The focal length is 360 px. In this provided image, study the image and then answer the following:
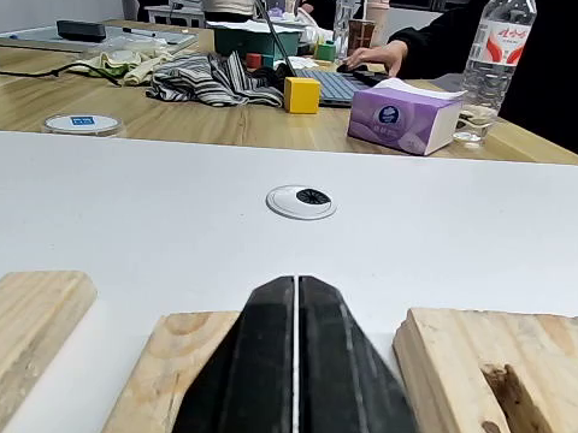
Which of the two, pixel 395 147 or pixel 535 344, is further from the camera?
pixel 395 147

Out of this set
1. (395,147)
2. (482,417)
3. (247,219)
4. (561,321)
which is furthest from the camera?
(395,147)

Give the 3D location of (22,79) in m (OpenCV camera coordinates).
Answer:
(-0.427, -0.217, 0.606)

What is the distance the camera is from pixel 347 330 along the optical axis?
68mm

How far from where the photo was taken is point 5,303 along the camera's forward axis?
15.7 cm

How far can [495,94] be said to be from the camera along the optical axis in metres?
0.516

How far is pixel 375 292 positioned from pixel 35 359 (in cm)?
16.7

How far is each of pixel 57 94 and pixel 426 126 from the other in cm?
51.4

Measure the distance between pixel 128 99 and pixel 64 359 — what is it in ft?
1.624

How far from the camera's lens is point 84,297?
0.174 metres

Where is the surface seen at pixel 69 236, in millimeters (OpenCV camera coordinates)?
(-138, 13, 228)

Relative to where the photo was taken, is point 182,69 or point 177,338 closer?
point 177,338

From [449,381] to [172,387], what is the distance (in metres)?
0.101

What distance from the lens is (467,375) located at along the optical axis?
0.133m

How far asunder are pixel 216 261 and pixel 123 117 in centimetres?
34.8

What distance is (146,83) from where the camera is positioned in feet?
2.164

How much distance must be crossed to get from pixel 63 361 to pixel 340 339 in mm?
138

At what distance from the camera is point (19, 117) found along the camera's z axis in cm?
44.5

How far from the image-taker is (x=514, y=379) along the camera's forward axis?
13.2cm

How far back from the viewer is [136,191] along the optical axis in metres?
0.288

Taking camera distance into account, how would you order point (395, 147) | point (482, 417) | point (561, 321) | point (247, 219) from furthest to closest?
point (395, 147), point (247, 219), point (561, 321), point (482, 417)

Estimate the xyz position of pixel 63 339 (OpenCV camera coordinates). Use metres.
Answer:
(-0.099, 0.054, 0.156)
